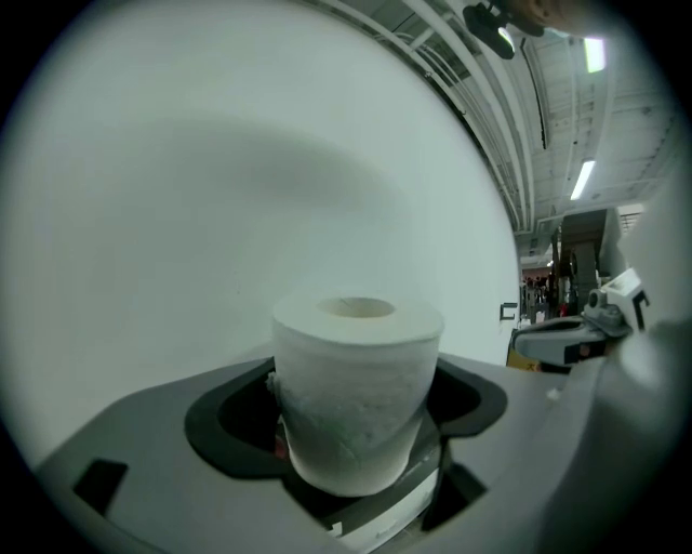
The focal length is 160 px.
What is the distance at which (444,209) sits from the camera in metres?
0.351

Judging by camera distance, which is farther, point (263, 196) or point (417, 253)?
point (417, 253)

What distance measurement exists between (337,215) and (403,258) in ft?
0.389

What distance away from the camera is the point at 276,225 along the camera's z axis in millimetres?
138

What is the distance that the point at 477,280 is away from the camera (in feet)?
1.500

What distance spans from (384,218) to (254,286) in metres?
0.183

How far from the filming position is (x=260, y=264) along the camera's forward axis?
0.128 metres

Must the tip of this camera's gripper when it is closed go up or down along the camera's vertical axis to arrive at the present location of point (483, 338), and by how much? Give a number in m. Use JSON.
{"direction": "down", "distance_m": 0.183}

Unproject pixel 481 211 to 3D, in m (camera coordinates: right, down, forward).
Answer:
(0.660, -0.319, 0.638)

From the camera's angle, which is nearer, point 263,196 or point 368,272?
point 263,196

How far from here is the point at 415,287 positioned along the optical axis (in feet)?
0.806

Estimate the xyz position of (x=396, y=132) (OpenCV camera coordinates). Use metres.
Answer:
(0.105, -0.308, 0.275)

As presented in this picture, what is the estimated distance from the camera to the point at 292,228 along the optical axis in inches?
5.75

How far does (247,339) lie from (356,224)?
0.538 ft

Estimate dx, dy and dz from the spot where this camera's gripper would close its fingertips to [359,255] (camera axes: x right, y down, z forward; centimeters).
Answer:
(0.6, -7.7, 7.8)

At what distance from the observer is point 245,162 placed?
121 millimetres

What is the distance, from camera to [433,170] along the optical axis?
1.144 feet

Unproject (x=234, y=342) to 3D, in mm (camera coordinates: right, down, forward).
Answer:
(-91, 53, 111)

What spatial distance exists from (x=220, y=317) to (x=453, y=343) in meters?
0.421

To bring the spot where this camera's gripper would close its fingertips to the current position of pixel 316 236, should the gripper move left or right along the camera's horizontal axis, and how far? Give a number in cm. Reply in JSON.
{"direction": "left", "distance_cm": 3.9}

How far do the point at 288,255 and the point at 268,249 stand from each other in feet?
0.060

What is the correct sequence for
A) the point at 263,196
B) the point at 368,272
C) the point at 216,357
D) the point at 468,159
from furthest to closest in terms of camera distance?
the point at 468,159 > the point at 368,272 > the point at 263,196 > the point at 216,357

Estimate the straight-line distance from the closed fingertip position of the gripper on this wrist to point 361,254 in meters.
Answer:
0.113

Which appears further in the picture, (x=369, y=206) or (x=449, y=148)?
(x=449, y=148)

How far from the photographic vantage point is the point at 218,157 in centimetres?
10.7

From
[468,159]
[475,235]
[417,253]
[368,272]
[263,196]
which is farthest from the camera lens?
[468,159]

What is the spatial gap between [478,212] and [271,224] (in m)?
0.835
